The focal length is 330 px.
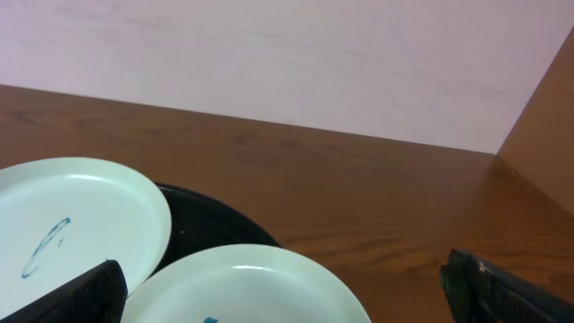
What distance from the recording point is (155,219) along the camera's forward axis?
30.1cm

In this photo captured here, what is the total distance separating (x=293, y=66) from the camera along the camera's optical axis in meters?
0.568

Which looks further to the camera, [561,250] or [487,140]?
[487,140]

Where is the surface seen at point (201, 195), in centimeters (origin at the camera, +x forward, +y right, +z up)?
(35.7, -9.5, -3.8)

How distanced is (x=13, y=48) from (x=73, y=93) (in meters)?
0.105

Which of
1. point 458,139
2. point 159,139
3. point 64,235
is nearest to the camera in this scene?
point 64,235

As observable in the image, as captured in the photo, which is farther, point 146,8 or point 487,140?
point 487,140

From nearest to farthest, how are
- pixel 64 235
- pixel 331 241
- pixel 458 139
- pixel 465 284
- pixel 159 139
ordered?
pixel 465 284
pixel 64 235
pixel 331 241
pixel 159 139
pixel 458 139

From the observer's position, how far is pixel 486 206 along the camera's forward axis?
502mm

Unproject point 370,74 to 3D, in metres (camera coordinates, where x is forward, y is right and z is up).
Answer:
(0.591, 0.150, 0.157)

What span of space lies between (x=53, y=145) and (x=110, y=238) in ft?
0.703

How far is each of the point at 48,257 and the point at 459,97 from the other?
2.231 ft

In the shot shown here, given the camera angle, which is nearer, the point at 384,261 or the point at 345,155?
the point at 384,261

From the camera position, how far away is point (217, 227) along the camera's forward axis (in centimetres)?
33.5

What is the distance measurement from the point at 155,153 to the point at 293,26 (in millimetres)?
300

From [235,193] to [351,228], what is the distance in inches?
5.83

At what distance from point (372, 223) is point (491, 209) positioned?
222mm

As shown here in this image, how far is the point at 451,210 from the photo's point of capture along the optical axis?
47.3 centimetres

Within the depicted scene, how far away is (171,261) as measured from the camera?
0.288 m

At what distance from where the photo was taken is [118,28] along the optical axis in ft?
1.654

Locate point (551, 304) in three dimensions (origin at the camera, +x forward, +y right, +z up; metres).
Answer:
(0.063, 0.050, -0.027)

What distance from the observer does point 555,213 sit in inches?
20.76

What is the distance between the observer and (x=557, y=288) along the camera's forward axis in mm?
372
